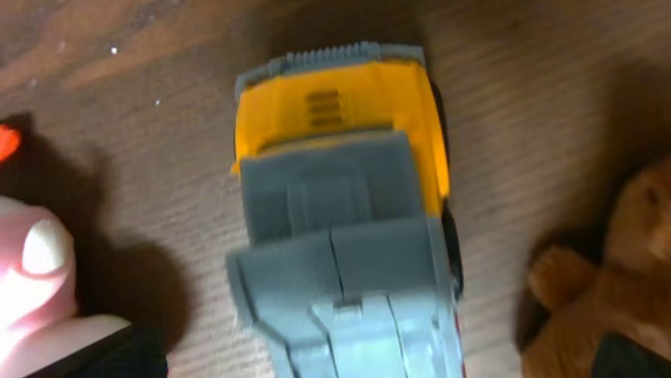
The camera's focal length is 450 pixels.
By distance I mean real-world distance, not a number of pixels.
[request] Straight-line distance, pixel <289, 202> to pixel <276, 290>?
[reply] 1.8 cm.
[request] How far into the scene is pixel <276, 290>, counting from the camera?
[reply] 9.2 cm.
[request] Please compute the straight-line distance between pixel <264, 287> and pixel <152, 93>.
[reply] 10.1 cm.
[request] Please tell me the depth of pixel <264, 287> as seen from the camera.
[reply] 9.3 cm.
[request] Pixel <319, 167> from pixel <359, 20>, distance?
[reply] 7.6 cm.
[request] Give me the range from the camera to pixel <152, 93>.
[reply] 16.2 cm.
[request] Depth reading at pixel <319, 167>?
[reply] 9.5 cm.
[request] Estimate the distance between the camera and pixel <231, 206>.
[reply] 17.0 cm.
